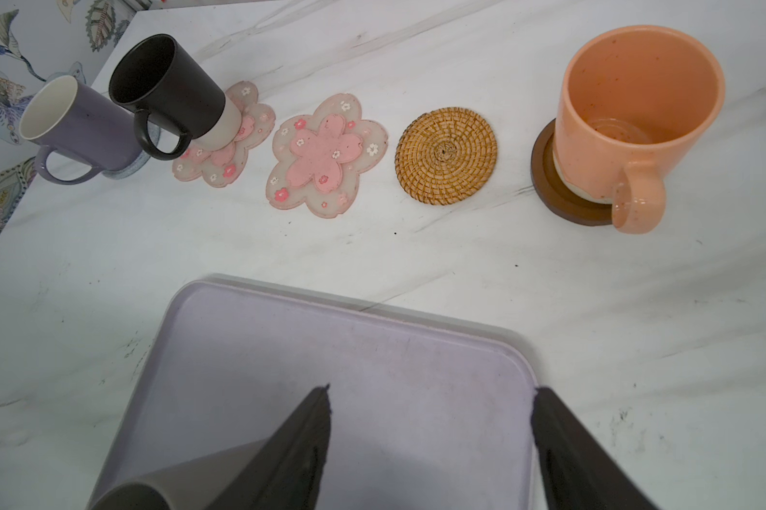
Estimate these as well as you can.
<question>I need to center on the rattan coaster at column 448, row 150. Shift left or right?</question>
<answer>Right.</answer>
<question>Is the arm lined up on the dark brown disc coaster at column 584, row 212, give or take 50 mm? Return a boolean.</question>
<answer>False</answer>
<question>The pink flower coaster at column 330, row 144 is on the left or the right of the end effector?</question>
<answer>Left.</answer>
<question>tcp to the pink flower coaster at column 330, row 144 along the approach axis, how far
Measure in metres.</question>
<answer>0.319 m.</answer>
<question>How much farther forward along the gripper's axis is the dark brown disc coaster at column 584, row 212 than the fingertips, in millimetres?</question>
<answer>191 mm.</answer>
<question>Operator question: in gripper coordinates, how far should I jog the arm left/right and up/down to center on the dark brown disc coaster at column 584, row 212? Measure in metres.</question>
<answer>Right 0.129 m, down 0.024 m.</answer>
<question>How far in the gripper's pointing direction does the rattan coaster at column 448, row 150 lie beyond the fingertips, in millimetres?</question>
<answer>272 mm.</answer>
